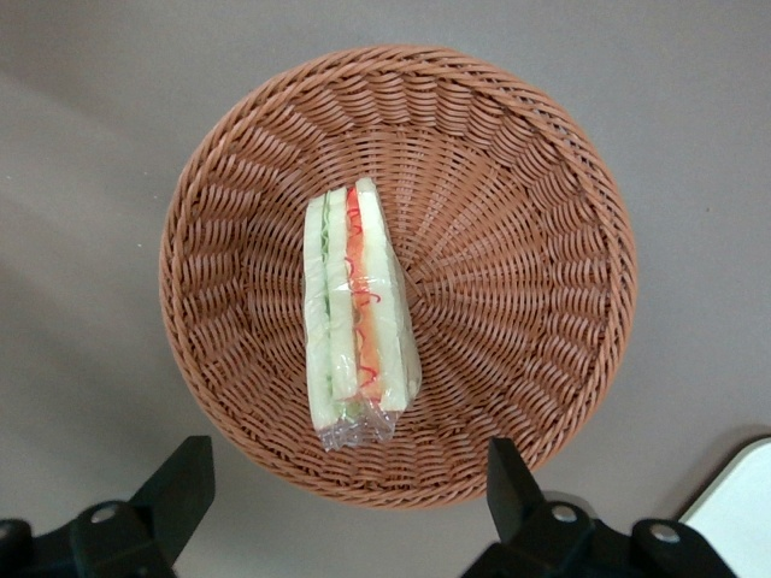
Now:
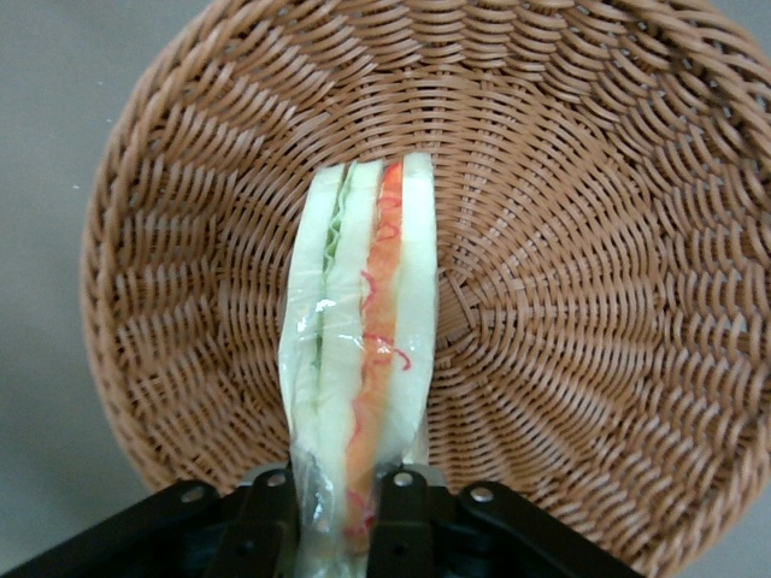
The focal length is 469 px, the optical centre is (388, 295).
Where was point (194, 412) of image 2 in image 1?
[245, 383]
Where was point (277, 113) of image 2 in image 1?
[267, 176]
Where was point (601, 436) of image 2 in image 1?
[526, 357]
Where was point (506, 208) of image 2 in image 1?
[427, 214]
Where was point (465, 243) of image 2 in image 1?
[404, 241]
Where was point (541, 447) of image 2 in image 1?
[485, 370]
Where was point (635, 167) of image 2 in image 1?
[510, 171]
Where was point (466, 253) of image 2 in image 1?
[406, 247]
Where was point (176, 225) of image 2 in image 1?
[213, 260]
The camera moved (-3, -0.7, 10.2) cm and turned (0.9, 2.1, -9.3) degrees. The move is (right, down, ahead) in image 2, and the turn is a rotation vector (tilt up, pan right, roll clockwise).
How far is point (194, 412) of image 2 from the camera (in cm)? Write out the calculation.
Match in image 1: (245, 383)
Lens distortion: small
Corrected for the turn = (245, 383) rotated by (-0.9, -2.1, 9.3) degrees = (212, 366)
Disparity in y = 366 − 412 = -46 px
Pixels from centre = 366 − 295 = 71 px
Depth = (focal length × move down − pixels from centre × move ahead) / disparity = (469 × (-0.7) − 71 × 10.2) / (-46) = (-328.3 − 724.2) / (-46) = -1052.5 / (-46) = 22.9 cm
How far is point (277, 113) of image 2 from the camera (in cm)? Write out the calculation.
Match in image 1: (267, 176)
Lens distortion: small
Corrected for the turn = (267, 176) rotated by (-0.9, -2.1, 9.3) degrees = (270, 163)
Disparity in y = 163 − 113 = 50 px
Pixels from centre = 163 − 295 = -132 px
Depth = (focal length × move down − pixels from centre × move ahead) / disparity = (469 × (-0.7) − (-132) × 10.2) / 50 = (-328.3 − (-1346.4)) / 50 = 1018.1 / 50 = 20.4 cm
